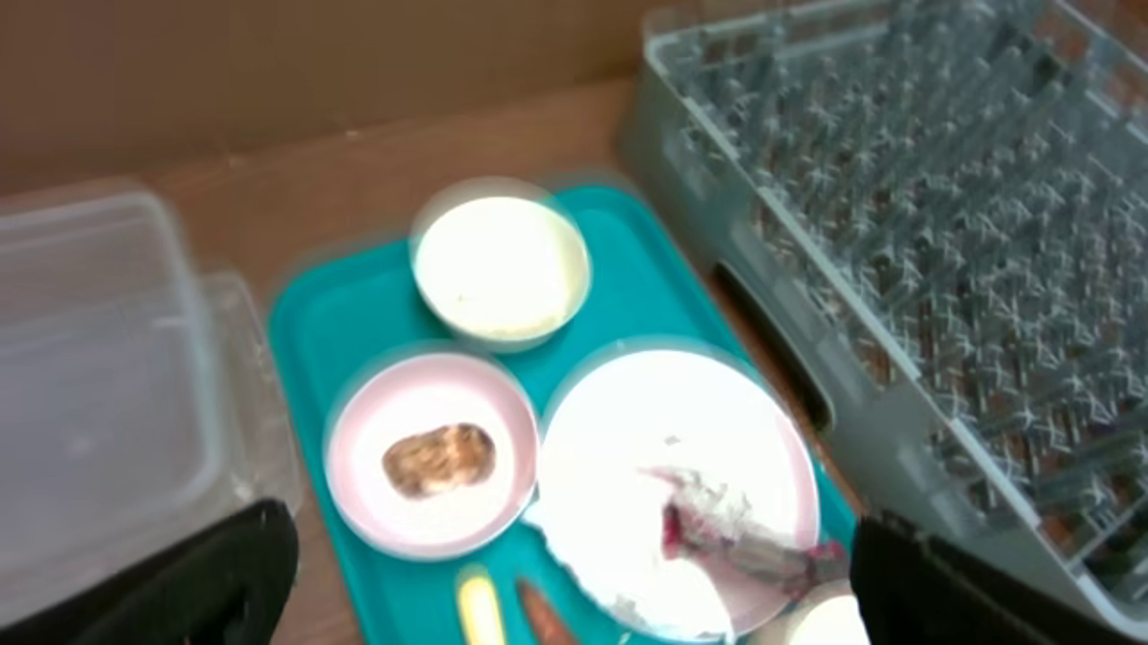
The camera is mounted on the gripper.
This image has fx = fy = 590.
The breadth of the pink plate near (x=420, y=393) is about 12.0 centimetres.
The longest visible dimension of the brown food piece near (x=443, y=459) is 6.5 centimetres.
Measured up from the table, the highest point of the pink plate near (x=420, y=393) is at 4.9 centimetres.
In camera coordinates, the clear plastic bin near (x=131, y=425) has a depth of 35.2 centimetres.
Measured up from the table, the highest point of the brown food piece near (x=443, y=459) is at 2.7 centimetres.
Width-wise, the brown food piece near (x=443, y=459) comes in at 3.8 centimetres.
